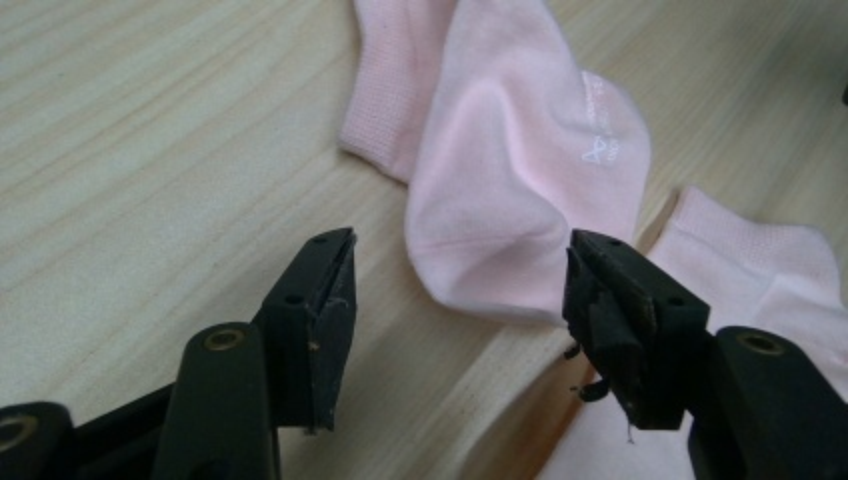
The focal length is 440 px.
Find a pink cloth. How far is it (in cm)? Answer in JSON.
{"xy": [511, 135], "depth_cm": 13.1}
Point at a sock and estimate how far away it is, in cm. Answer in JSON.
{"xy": [759, 269], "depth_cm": 14.9}
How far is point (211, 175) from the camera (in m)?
0.121
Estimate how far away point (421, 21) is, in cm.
15.2
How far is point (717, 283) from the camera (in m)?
0.143
